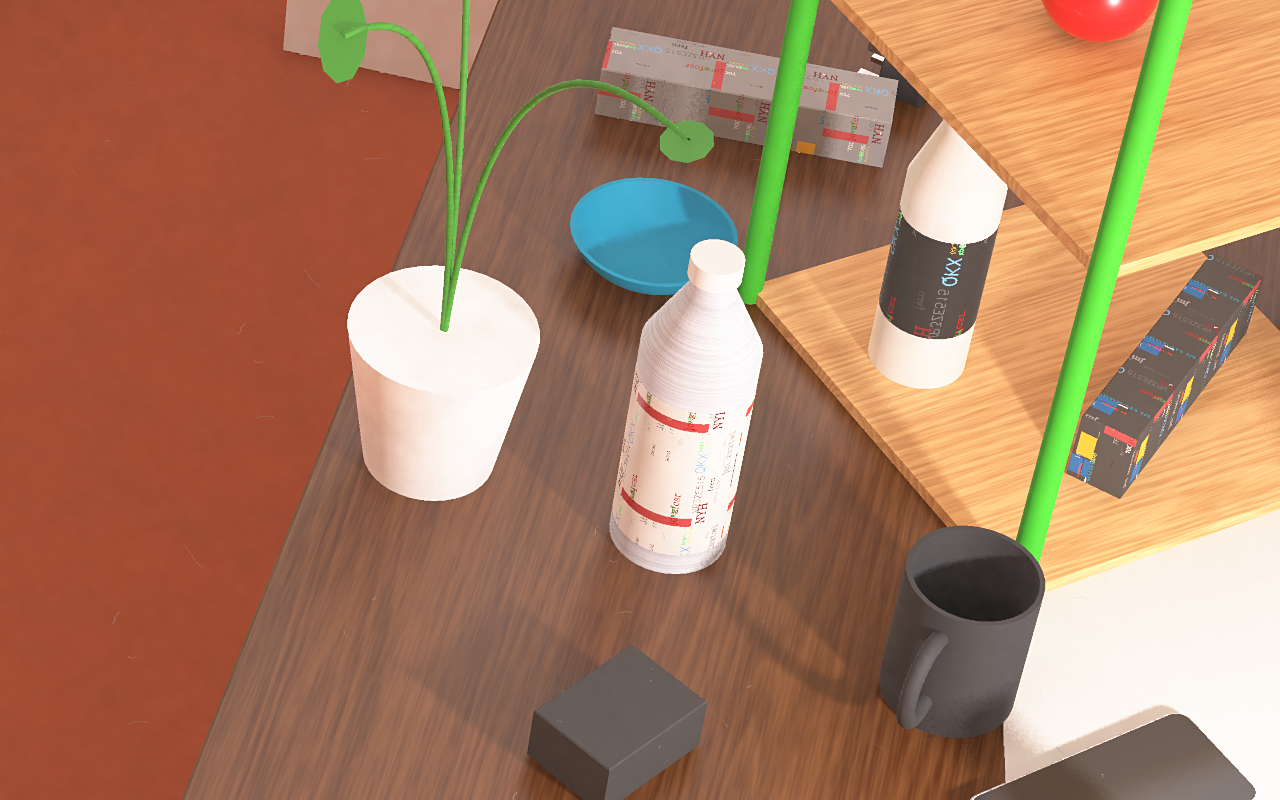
Which of these is closer to the viewer: the box located at (744, 95) or the point at (146, 673)?

box located at (744, 95)

Tell me how far into the scene the point at (455, 687) sits, measured from the camera. Report lengths in meters. A rough figure will do.

2.1

Roughly how far is the box located at (744, 95) from the bottle located at (688, 419) in the actual scene? Report lengths in meters. A rough figure will do.

0.4

whether the point at (89, 299) is farther from the viewer than the point at (1110, 376)
Yes or no?

yes

The point at (818, 337) and the point at (1110, 376): distance? Report lengths in meters. A rough figure will do.

0.2

Camera-to-point at (1216, 297) range? Report lengths in meters. A rough figure will do.

2.4

what depth is the bottle located at (688, 419) at
Report lengths in meters. A rough figure will do.

2.1

Find out if the point at (818, 337) is farther than 3 m from the camera
Yes or no?

no

